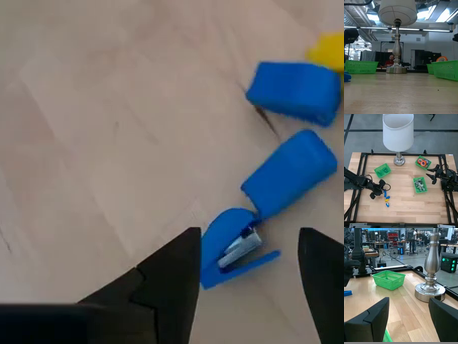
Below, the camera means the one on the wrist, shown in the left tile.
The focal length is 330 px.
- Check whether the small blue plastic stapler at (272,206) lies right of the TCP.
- yes
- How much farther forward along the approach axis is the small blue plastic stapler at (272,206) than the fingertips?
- about 2.8 centimeters
